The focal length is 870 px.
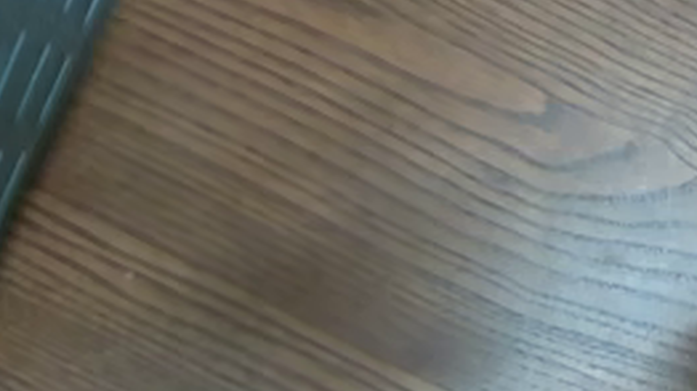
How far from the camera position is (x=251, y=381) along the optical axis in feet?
1.127

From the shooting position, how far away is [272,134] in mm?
346

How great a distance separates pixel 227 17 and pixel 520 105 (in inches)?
4.66

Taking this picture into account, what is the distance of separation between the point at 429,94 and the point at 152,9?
0.367 ft

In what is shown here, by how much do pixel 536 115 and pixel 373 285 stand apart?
0.302ft

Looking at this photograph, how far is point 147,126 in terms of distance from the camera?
0.350m

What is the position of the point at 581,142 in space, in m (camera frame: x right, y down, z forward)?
(0.092, -0.021, 0.336)

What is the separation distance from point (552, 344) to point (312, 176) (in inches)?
4.54

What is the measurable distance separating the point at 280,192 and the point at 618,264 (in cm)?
13.6

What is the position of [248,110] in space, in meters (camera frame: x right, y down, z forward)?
(-0.038, -0.032, 0.347)

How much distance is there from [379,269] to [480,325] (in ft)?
0.150

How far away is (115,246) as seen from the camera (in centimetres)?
35.0

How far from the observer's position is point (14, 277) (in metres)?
0.353

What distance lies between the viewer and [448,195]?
0.339 m

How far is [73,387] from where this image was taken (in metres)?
0.350

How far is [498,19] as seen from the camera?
1.117ft

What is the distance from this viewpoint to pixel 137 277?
0.349 metres

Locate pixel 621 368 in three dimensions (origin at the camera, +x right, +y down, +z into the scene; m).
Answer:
(0.109, 0.069, 0.331)
